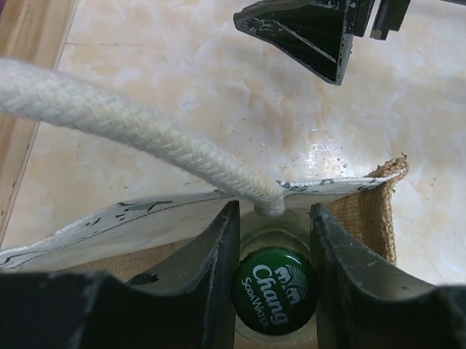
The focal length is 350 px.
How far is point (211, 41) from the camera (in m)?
0.30
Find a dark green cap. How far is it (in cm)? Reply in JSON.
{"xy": [275, 284], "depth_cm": 10.8}
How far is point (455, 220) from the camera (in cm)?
28.4
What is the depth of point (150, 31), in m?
0.30
